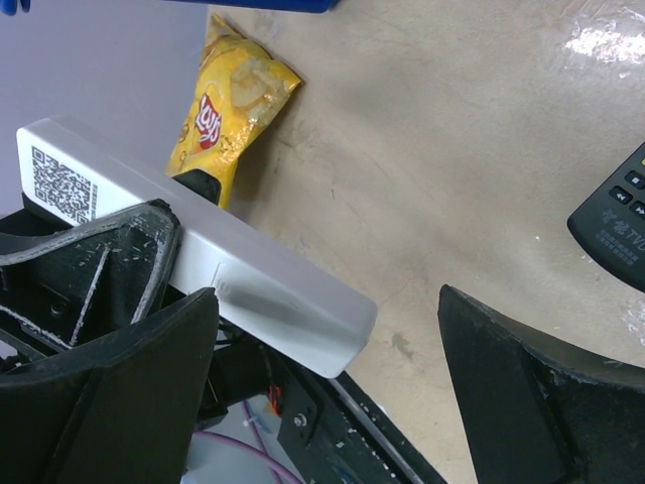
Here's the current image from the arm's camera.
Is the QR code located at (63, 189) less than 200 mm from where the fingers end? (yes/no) yes
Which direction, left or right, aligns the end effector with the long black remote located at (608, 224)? I'm going with right.
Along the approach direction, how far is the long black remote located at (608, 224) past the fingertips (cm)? Approximately 3.3 cm.
